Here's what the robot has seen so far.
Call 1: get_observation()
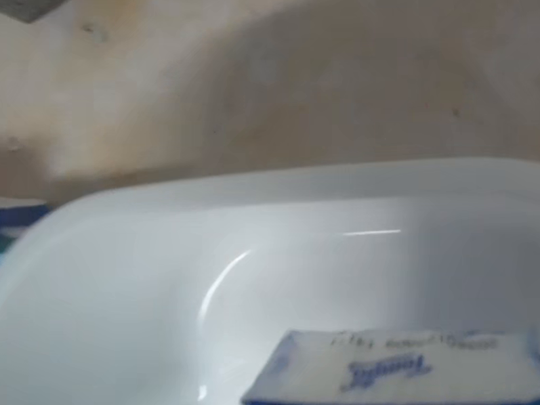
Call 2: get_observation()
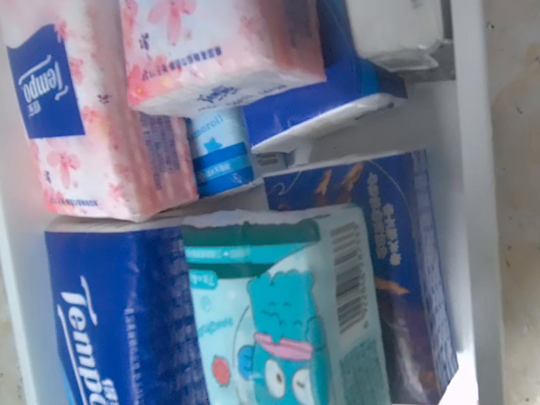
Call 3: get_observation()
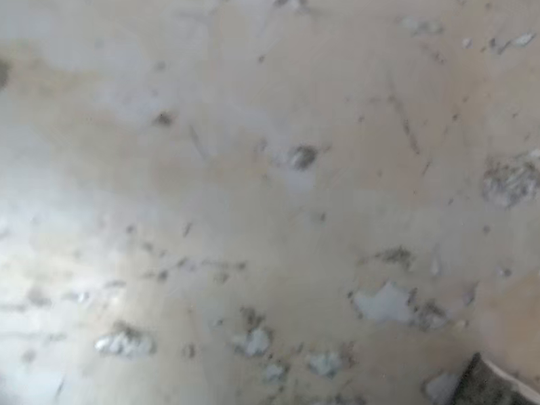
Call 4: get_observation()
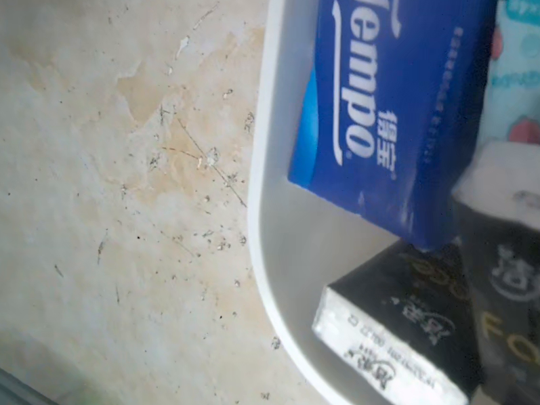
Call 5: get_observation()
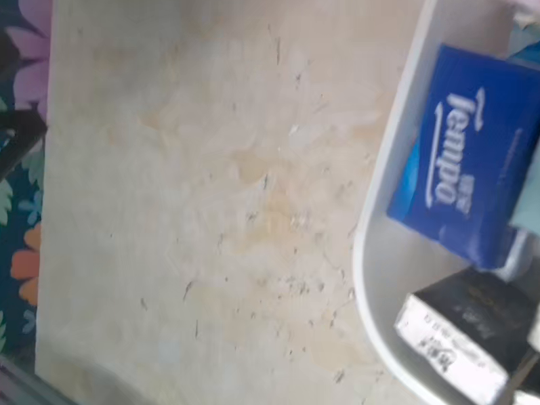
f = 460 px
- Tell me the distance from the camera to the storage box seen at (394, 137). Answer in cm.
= 17.4
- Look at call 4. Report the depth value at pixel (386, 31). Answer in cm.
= 10.4
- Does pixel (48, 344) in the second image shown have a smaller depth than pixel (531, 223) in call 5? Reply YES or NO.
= NO
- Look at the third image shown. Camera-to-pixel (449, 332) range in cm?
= 10.3
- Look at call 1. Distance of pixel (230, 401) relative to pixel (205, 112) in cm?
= 8.9
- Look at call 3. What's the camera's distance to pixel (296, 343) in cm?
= 10.3
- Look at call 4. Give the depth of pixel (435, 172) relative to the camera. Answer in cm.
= 10.4
